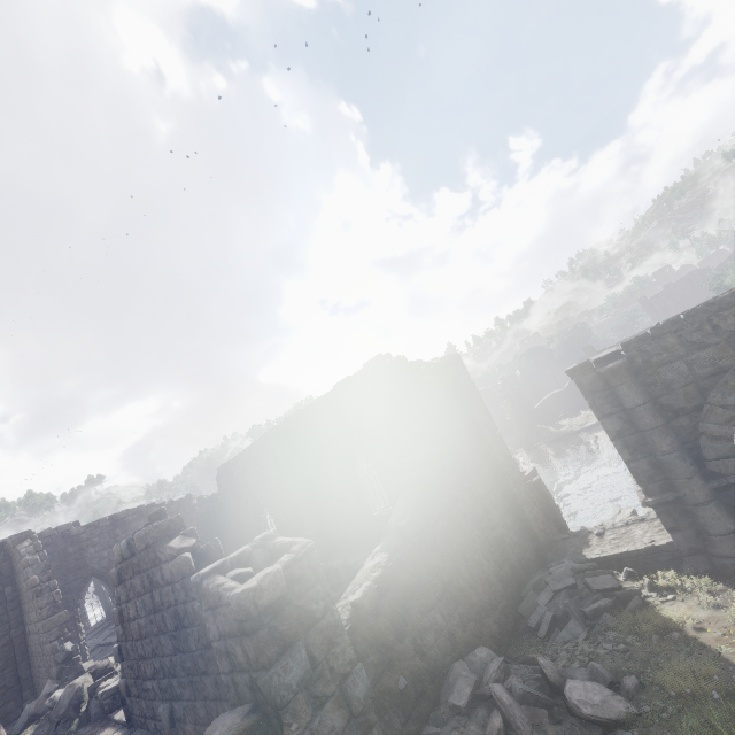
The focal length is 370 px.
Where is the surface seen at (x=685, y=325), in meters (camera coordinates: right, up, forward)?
(7.63, 1.01, 8.84)

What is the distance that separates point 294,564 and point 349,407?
433 inches

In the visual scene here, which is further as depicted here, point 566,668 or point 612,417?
point 612,417

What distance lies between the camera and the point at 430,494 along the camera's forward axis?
9.57 m

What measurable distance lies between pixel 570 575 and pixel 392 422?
25.4 ft

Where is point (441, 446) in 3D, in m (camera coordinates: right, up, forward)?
(2.23, -2.37, 11.06)

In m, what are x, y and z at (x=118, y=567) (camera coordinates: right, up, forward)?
(-5.70, -4.59, 8.42)

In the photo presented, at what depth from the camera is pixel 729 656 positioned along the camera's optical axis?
19.8ft

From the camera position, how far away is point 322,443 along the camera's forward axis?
17.8 m

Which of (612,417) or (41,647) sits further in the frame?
(41,647)

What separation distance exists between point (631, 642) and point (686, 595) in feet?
7.35

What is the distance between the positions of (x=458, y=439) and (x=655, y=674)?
22.2 ft

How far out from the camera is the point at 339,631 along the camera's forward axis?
562 centimetres

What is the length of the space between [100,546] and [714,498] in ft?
85.2

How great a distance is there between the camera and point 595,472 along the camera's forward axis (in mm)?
29594

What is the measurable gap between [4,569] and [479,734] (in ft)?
71.6

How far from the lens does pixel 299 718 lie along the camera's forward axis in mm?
4695

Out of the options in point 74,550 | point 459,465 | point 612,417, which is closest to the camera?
point 612,417

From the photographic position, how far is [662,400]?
9.10 metres

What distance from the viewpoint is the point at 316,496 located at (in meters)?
18.4

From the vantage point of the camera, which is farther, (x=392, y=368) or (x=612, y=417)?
(x=392, y=368)

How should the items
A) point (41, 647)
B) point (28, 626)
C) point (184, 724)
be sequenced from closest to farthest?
1. point (184, 724)
2. point (41, 647)
3. point (28, 626)

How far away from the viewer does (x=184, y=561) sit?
21.8ft
